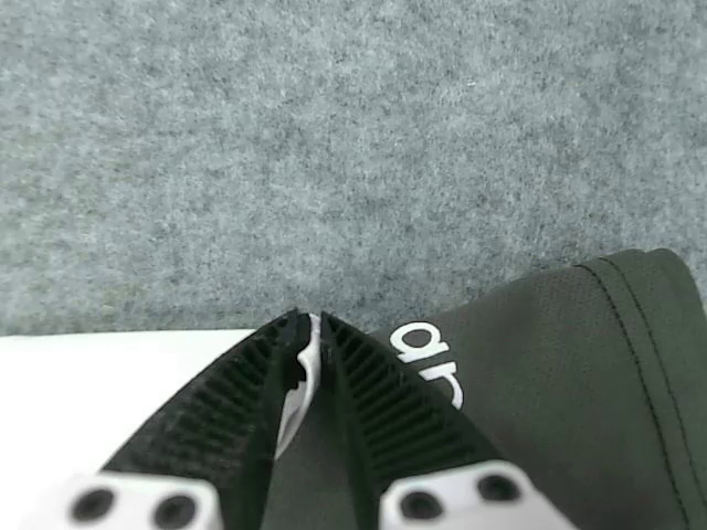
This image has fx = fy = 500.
How distant is point (239, 308) from point (664, 25) in centimetres? Use a full sentence. Measured in 3D, the distance from point (664, 25) to point (239, 308) is 15.7 centimeters.
Now determine: point (90, 501) or point (96, 72), which is farther from the camera? Use a full sentence. Comparing how far point (90, 501) and point (96, 72) are from the camera, the farther is point (96, 72).
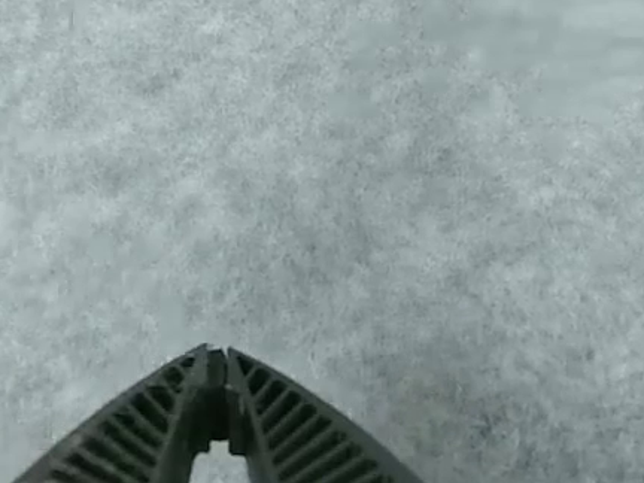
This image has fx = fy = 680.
How distant is point (419, 172) from point (57, 248) in centimetres? Use a full sentence. Measured in 3D, the distance from point (57, 248) to point (419, 172) is 10.0 centimeters.
